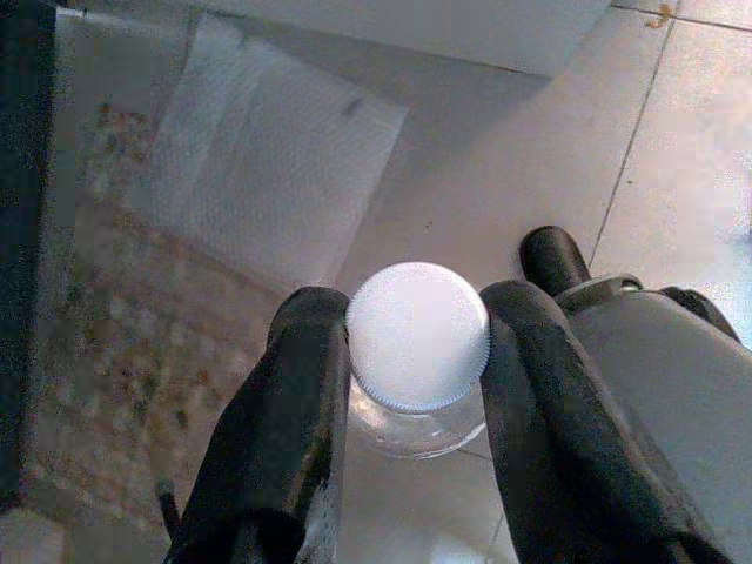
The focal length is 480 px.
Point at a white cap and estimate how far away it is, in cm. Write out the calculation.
Position in the image: (418, 331)
Edges: (410, 263), (428, 410)
Size in pixels = √((428 − 410)² + (410 − 263)²) = 148 px
Physical size ≈ 2.8 cm
Depth = focal length × physical size / size in pixels = 480 × 2.8 / 148 = 9.1 cm
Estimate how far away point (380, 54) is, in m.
0.60
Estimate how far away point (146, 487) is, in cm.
82.3
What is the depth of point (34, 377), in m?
0.81
